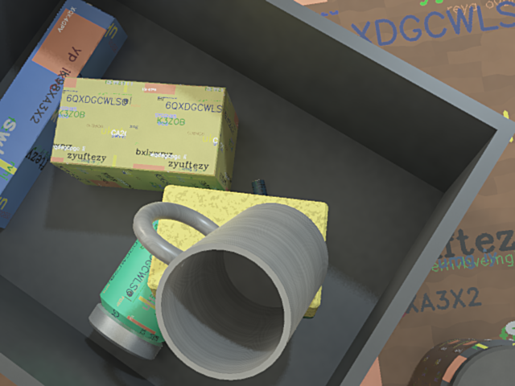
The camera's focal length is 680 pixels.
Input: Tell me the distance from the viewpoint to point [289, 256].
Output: 332 millimeters
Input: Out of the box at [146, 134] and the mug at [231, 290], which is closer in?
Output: The mug
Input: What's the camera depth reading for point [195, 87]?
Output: 481 millimeters
